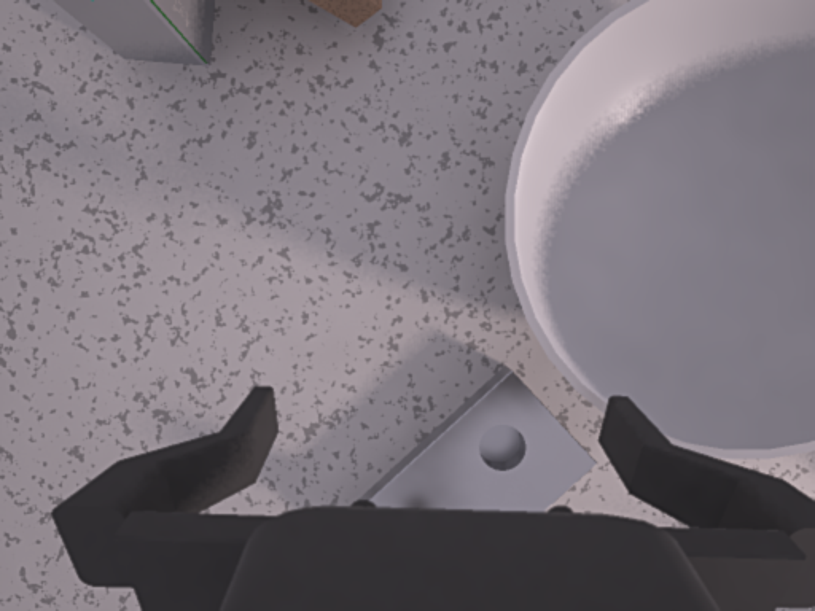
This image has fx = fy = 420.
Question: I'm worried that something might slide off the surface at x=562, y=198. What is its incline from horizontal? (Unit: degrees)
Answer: About 35 degrees.

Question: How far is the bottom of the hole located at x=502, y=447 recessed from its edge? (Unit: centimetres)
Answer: About 0.9 cm.

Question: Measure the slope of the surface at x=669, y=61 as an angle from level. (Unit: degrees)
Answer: About 56 degrees.

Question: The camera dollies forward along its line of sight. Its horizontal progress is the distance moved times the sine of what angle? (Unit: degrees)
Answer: About 2 degrees.

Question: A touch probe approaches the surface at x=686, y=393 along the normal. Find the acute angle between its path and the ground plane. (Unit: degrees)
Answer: About 34 degrees.

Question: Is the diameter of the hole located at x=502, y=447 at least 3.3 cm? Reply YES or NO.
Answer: NO.

